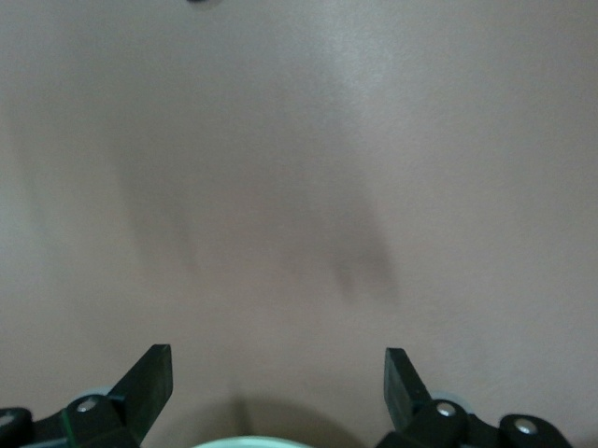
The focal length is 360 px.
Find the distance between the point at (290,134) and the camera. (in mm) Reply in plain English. From the viewpoint of this photo, the point at (290,134) is 230 millimetres away.
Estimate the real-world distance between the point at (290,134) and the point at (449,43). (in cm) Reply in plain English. Measured point to point, the point at (290,134) and the point at (449,43) are 11 centimetres apart.
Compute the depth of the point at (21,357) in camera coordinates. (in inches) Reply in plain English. The distance from the camera to the point at (21,357) is 10 inches.
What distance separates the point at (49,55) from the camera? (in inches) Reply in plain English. The point at (49,55) appears at a camera distance of 11 inches.
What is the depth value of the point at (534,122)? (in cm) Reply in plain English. The point at (534,122) has a depth from the camera of 20 centimetres.
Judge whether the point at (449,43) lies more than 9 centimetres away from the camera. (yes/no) Yes
